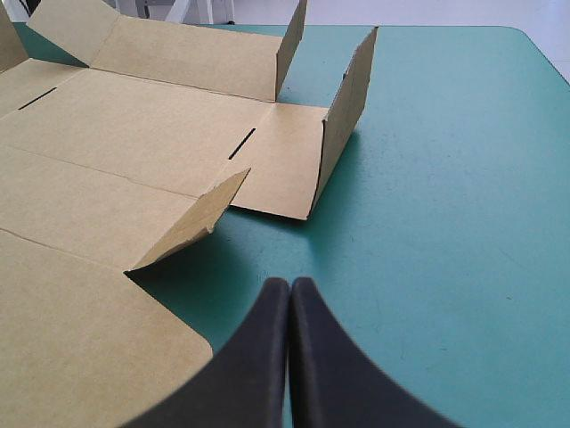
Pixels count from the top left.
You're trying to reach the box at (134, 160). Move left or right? left
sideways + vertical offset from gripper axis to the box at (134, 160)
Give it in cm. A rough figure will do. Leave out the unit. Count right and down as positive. (-15, 5)
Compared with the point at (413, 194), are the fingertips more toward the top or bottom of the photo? bottom
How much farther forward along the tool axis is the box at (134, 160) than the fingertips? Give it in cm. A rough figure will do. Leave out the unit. 32
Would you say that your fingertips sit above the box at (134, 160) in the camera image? no
